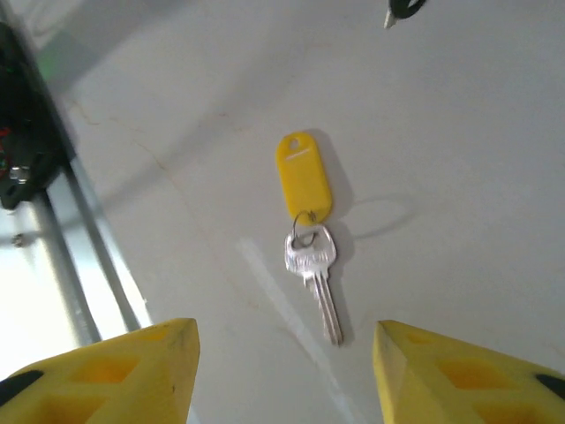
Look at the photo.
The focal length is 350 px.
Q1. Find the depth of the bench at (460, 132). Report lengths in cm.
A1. Depth: 14.1 centimetres.

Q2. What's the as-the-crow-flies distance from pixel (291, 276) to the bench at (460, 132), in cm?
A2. Close to 9.5 centimetres.

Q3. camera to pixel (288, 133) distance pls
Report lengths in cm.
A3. Approximately 17.7 centimetres.

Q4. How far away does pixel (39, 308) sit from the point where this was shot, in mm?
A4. Roughly 237 millimetres from the viewpoint.

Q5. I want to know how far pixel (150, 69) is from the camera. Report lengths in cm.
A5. I'd estimate 23.3 centimetres.

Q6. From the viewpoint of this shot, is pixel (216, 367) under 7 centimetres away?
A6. No.

